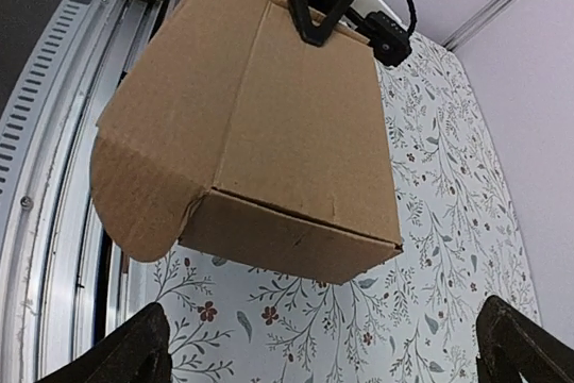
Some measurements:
Q: which way to nudge the arm for the cardboard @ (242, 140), left or right
A. right
B. left
A: B. left
Q: Along the approach vector, what's the offset from the TCP to the cardboard?
A. 4.2 centimeters
B. 7.5 centimeters
A: B. 7.5 centimeters
Q: With 27 centimeters more along my pointing direction, would I still be short of the floral table cover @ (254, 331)?
A. No
B. Yes
A: A. No
Q: Identify whether the floral table cover is left or right of the gripper in the image.
A. left
B. right
A: A. left
